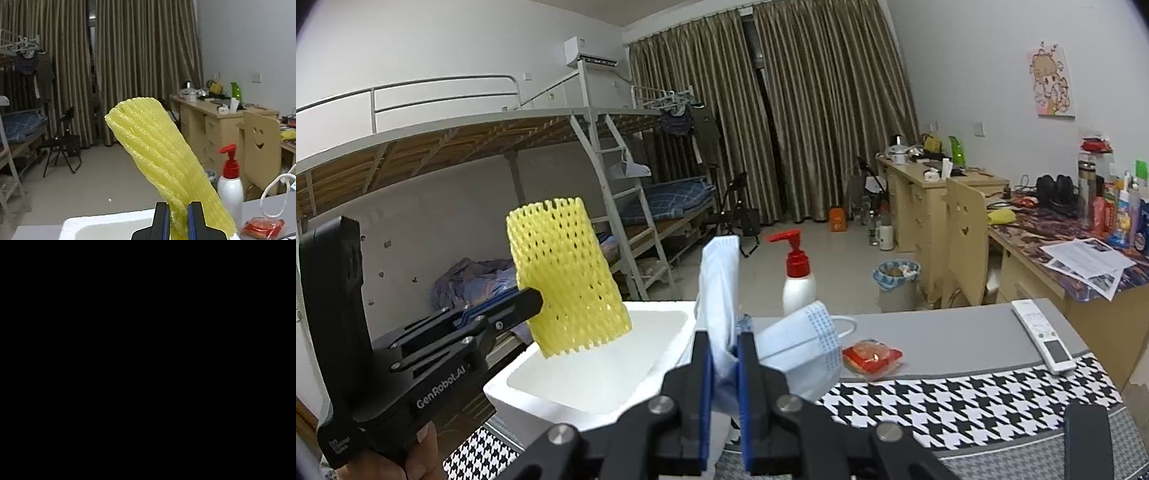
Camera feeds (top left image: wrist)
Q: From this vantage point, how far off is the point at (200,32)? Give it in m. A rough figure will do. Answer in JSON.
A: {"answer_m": 3.7}
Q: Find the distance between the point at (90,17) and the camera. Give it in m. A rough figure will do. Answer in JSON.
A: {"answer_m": 3.7}
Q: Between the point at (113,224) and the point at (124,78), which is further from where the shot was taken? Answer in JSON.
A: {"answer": "point at (124,78)"}
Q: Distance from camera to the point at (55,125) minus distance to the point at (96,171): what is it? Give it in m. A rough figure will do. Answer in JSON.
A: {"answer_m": 0.9}
